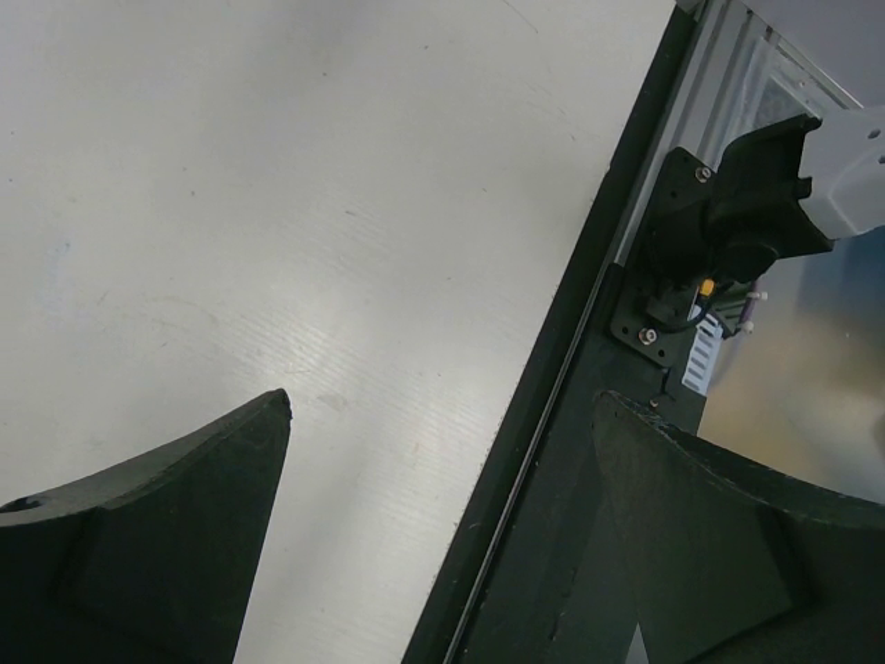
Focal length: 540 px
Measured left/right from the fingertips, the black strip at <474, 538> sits 0.022 m right.
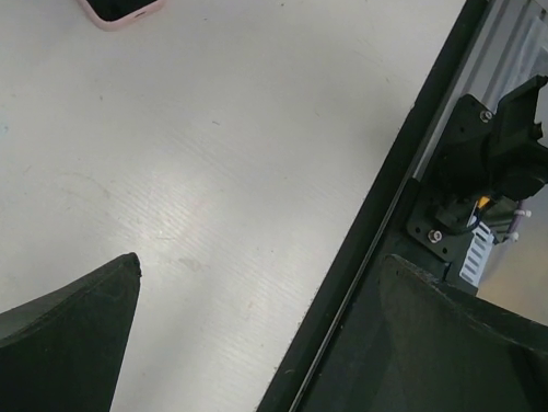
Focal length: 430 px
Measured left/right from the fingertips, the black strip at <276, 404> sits 0.013 m right.
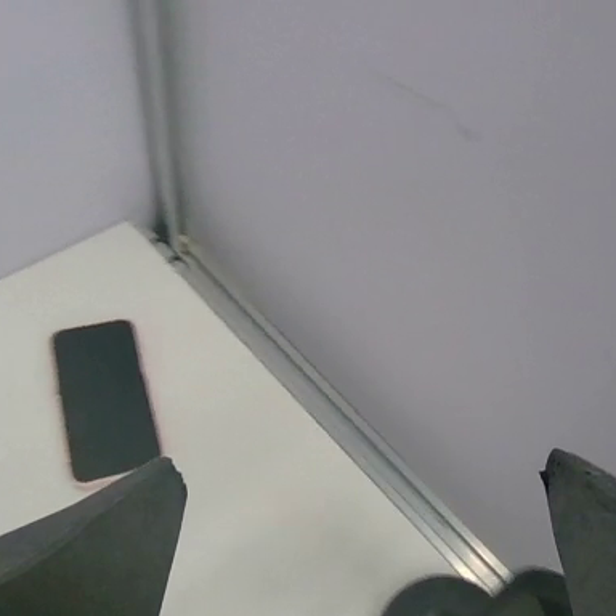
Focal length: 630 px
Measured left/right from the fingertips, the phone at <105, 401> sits 0.219 m left.
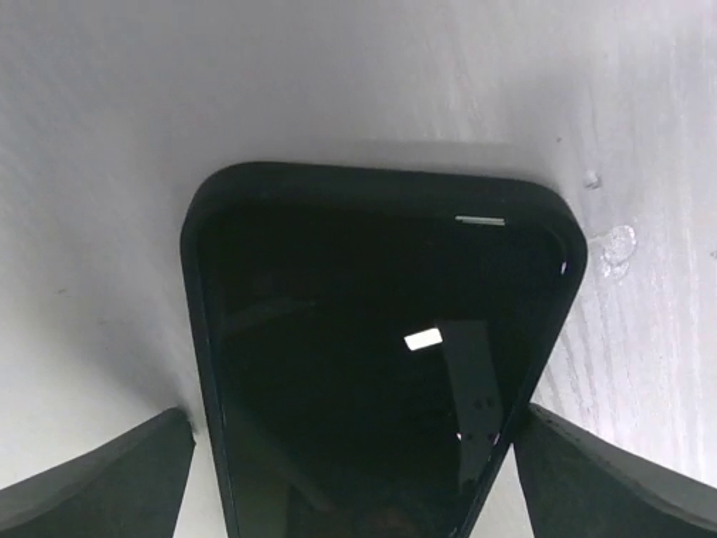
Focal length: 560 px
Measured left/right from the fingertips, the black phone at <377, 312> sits 0.006 m right.
